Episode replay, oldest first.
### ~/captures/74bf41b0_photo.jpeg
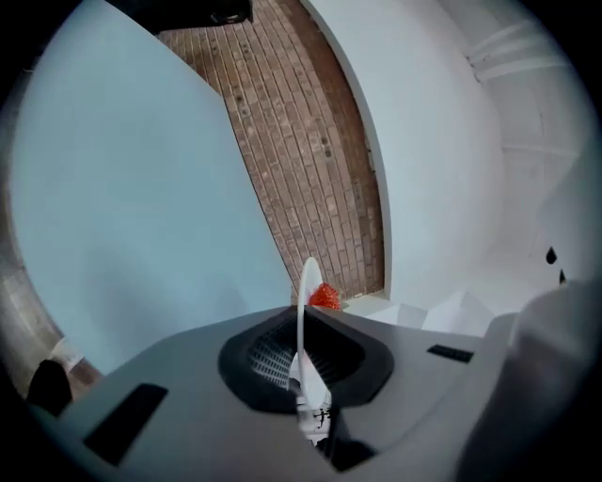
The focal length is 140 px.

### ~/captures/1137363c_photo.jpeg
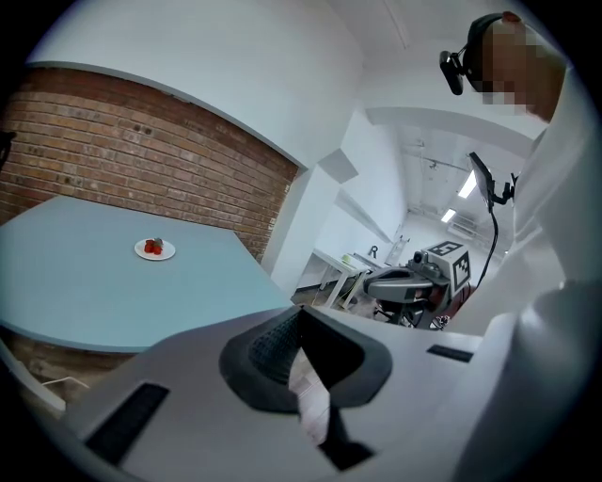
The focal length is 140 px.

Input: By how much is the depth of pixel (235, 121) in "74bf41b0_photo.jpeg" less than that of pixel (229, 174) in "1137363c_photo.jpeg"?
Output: 24.4 centimetres
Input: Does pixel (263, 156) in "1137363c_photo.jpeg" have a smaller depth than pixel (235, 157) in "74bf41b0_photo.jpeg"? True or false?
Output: false
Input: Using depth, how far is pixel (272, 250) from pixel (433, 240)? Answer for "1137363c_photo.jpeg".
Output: about 563.0 centimetres
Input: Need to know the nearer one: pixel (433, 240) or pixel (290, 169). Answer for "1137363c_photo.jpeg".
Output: pixel (290, 169)
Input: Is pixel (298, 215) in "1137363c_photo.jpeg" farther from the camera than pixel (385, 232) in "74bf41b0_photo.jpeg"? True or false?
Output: true
